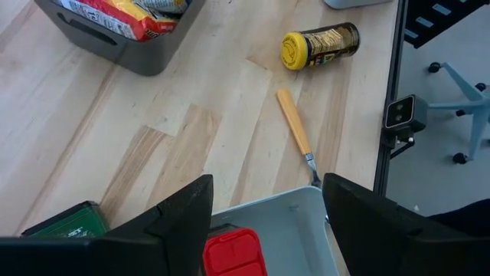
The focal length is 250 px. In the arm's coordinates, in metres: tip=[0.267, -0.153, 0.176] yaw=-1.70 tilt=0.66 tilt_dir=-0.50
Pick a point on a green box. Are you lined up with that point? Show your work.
Green box: at (66, 225)
Spot straight below the gripper: (211, 198)
Error right in the image ≈ -0.134 m
Error up in the image ≈ -0.026 m
Image right, in the arm's axes = (cos(yaw), sin(yaw)) = (cos(-1.70), sin(-1.70)) = (-0.129, -0.992)
Image up, in the arm's axes = (-sin(yaw), cos(yaw)) = (0.992, -0.129)
Move = error right * image right + error up * image up = -0.134 * (-0.129, -0.992) + (-0.026) * (0.992, -0.129) = (-0.009, 0.136) m
Target = tip + move = (0.267, -0.153) + (-0.009, 0.136) = (0.258, -0.017) m
Length of the move = sqrt((-0.009)^2 + 0.136^2) = 0.136 m
Lined up (within 0.02 m)? 0.136 >= 0.02, so no
